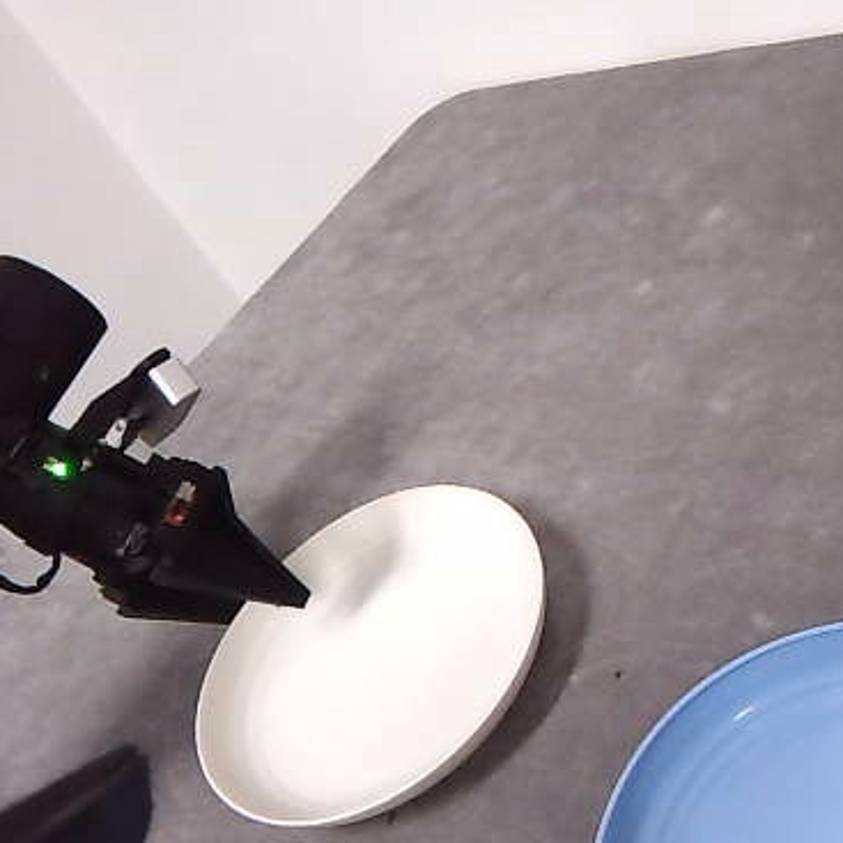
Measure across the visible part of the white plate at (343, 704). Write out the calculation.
Actual size ≈ 19.5 cm
Edge pixels: (239, 809), (511, 510)
Size in pixels = sqrt((511 - 239)^2 + (809 - 510)^2) = 404 px
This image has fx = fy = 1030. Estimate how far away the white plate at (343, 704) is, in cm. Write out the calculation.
Distance = focal length * actual size / size in pixels = 1030 * 19.5 / 404 = 49.7 cm
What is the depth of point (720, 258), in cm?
63.3
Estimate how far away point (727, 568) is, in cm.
47.4
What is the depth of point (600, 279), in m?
0.678
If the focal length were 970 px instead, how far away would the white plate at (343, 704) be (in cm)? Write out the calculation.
Distance = focal length * actual size / size in pixels = 970 * 19.5 / 404 = 46.8 cm
